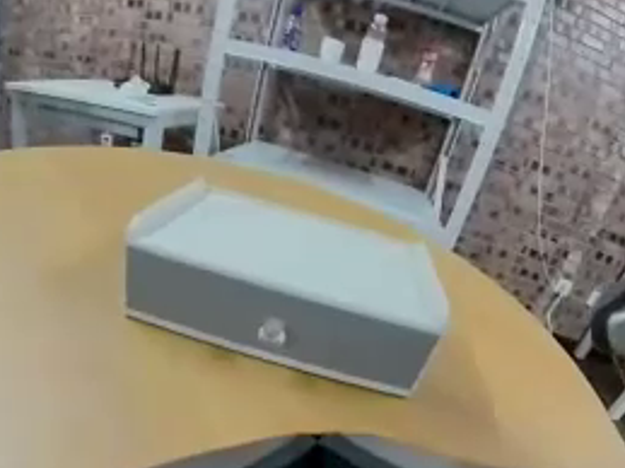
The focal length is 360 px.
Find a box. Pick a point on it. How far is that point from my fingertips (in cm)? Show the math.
Where the fingertips would meet: pixel (332, 426), depth: about 11.0 cm
Box: pixel (283, 285), depth: about 26.1 cm
Forward = object depth - fingertip depth = 26.1 - 11.0 = 15.1 cm
Right of the fingertips: about -2.5 cm
Down from the fingertips: about -3.4 cm
Straight-line distance = sqrt(forward^2 + right^2 + down^2) = sqrt(15.1^2 + (-2.5)^2 + (-3.4)^2) = 15.7 cm
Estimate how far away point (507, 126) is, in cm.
158.5
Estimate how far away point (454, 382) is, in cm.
32.7
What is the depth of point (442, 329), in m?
0.265
